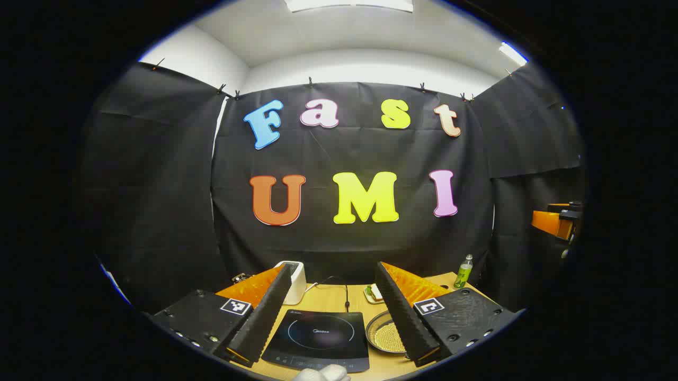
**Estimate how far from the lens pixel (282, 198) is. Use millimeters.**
809 mm from the camera.

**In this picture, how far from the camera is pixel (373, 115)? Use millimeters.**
Pixel (373, 115) sits about 860 mm away.

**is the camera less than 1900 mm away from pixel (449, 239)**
Yes

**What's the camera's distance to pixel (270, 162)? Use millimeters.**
Maybe 818 mm.

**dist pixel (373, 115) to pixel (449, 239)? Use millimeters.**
They're about 911 mm apart.

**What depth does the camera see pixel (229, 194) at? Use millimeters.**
777 mm or so.

